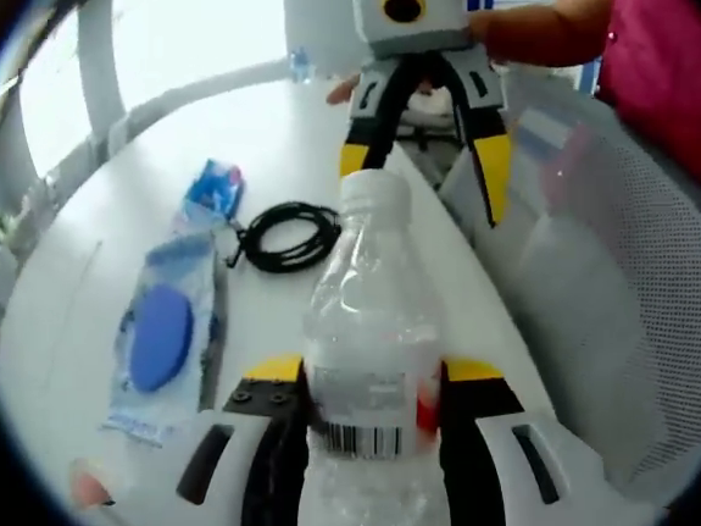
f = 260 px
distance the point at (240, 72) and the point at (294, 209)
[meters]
It's about 2.274 meters.
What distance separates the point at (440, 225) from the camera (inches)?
Looks like 10.7 inches.
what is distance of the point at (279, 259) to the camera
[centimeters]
It's roughly 23.6 centimeters from the lens.
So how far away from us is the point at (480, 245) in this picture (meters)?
The camera is 0.253 meters from the point at (480, 245).
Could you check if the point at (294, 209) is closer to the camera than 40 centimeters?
Yes
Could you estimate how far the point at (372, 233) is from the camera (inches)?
It's 4.1 inches away.
